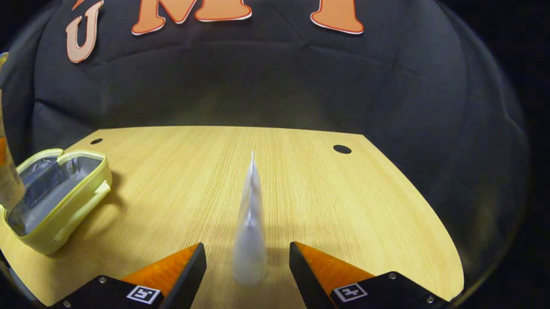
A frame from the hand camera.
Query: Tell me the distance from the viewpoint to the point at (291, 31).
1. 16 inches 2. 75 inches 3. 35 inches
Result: 1. 16 inches
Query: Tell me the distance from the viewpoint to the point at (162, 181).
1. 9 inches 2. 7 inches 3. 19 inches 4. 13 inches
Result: 4. 13 inches
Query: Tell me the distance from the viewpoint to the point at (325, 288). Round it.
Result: 3 inches
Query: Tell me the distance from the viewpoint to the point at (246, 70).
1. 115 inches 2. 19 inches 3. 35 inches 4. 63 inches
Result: 2. 19 inches
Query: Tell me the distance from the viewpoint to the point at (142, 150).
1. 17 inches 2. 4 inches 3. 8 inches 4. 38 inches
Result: 1. 17 inches
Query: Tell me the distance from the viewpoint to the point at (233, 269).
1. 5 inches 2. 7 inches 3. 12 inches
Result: 2. 7 inches
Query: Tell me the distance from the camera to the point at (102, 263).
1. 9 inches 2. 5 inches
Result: 2. 5 inches
